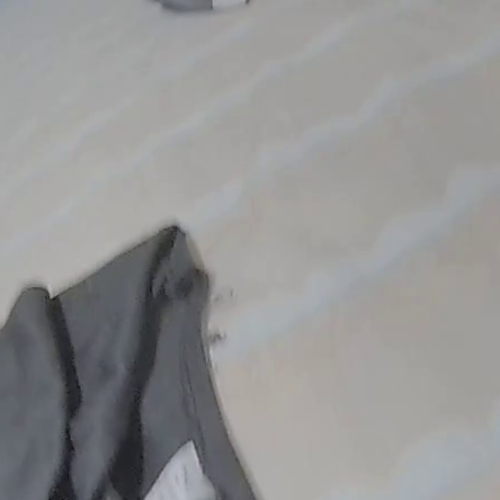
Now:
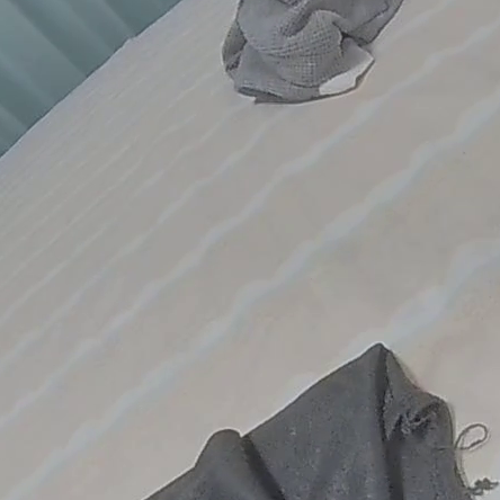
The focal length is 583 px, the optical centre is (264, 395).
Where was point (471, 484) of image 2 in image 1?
[207, 337]
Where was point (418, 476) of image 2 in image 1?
[171, 328]
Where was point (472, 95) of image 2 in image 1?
[333, 20]
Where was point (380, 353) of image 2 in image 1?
[173, 229]
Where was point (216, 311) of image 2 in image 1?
[70, 191]
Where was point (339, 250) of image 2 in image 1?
[177, 145]
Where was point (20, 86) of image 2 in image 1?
out of view
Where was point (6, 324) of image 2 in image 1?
out of view
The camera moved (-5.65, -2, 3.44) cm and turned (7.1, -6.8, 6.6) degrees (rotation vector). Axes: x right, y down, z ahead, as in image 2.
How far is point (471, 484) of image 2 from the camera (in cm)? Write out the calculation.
Match in image 1: (207, 337)
Lens distortion: too large to triangulate
Depth by eye ≈ 16.6 cm
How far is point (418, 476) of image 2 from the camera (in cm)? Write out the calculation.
Match in image 1: (171, 328)
Lens distortion: small
With the camera's turn undone = (171, 328) rotated by (-7.1, 6.8, -6.6) degrees = (238, 408)
Parallax in x = 238 - 418 = -180 px
Pixels from centre = 238 - 264 = -26 px
Depth = (focal length * move right - pixels from centre * move ahead) / parallax = (583 * (-5.65) - (-26) * 3.44) / (-180) = (-3293.95 - (-89.44)) / (-180) = -3204.51 / (-180) = 17.8 cm
